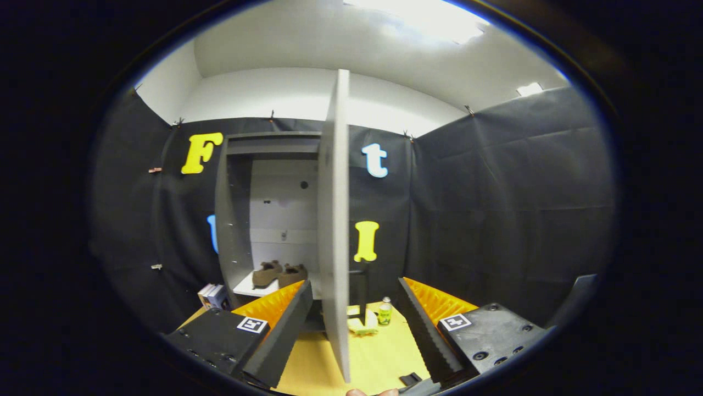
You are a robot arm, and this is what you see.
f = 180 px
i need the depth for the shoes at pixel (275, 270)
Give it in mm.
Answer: 626 mm
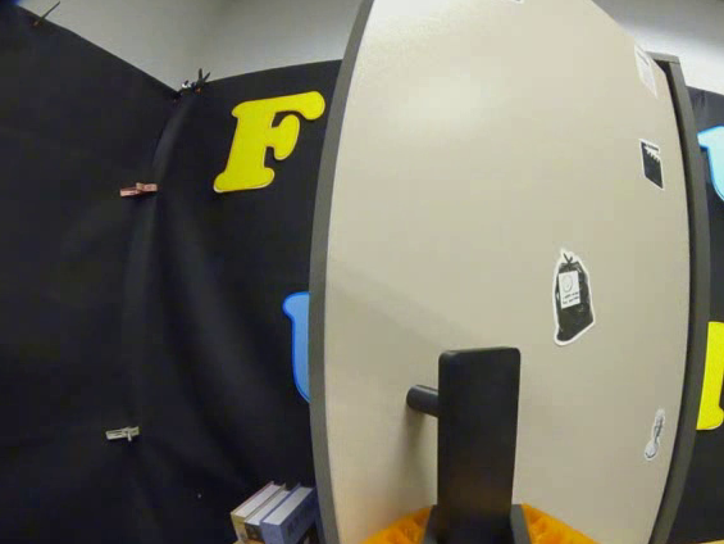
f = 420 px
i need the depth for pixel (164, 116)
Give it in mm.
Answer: 1087 mm
